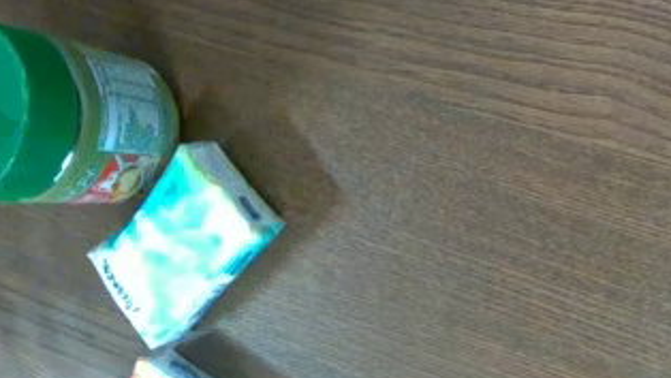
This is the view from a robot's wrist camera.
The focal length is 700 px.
[request] Seen from the camera, which is farther off, the spot at pixel (471,142) or the spot at pixel (169,24)?
[reply] the spot at pixel (169,24)
[request] Estimate how far the spot at pixel (667,334) lies from the spot at pixel (652,107) in the physical scene. No need to be exact.
[reply] ~8 centimeters
[request] Measure how far the spot at pixel (281,178) and the spot at pixel (424,240) are from each other. No need to be exact.
[reply] ~7 centimeters
